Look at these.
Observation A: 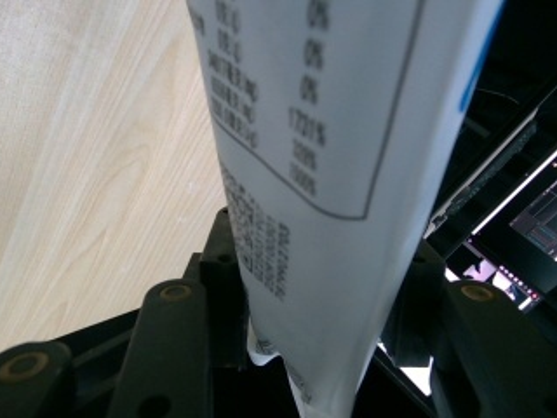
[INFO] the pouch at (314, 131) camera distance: 4.5 centimetres.
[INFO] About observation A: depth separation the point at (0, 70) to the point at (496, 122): 103.4 centimetres.
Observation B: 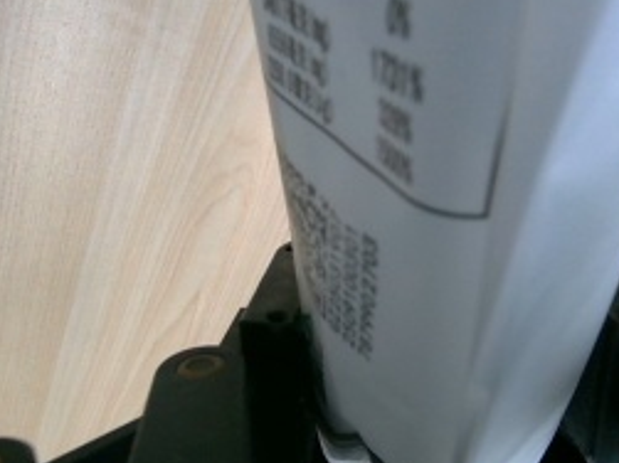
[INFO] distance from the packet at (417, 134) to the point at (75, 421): 31.9 centimetres.
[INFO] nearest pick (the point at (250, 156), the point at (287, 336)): The point at (287, 336).
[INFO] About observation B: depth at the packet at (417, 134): 4.6 centimetres.
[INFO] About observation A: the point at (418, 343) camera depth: 8.3 centimetres.
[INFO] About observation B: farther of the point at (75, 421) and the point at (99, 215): The point at (75, 421).
